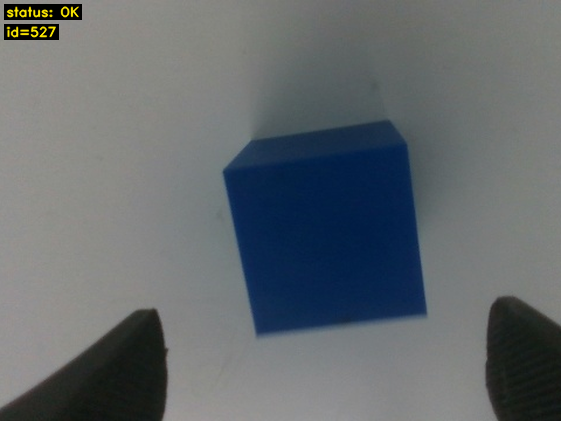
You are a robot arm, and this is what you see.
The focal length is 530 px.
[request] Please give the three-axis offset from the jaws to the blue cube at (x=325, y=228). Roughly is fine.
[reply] left by 0 cm, up by 1 cm, forward by 3 cm
